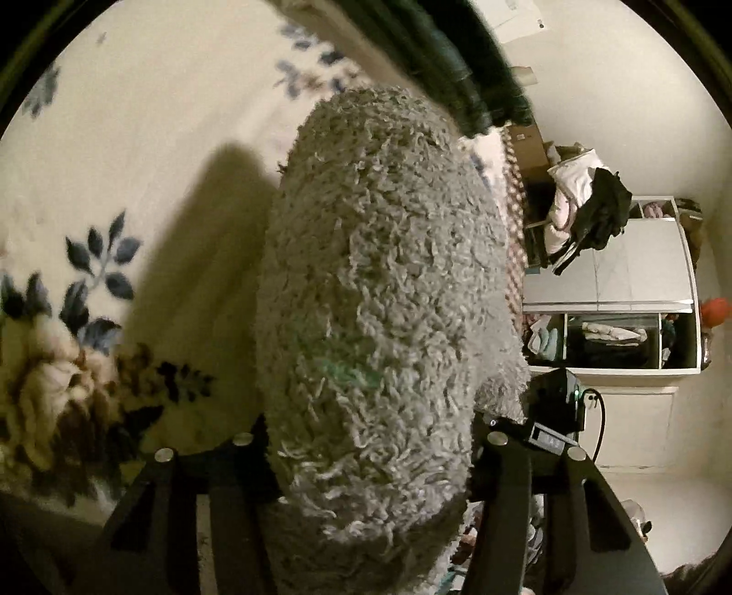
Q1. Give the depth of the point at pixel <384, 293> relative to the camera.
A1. 70 millimetres

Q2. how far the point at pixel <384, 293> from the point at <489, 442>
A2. 59 millimetres

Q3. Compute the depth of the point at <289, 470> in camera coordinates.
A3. 63 millimetres

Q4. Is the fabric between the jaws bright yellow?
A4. No, it's grey.

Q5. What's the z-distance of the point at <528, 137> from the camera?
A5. 1400 millimetres

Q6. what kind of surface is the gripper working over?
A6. A cream blanket with a floral pattern.

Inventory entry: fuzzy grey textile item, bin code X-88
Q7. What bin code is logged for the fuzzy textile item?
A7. X-88

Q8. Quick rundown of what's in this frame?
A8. A black gripper has a fuzzy grey fabric item between its jaws, over a cream blanket with a floral print. Some dark folded fabric is at the top edge. The room appears sideways, with a white cabinet holding clothes in the background.

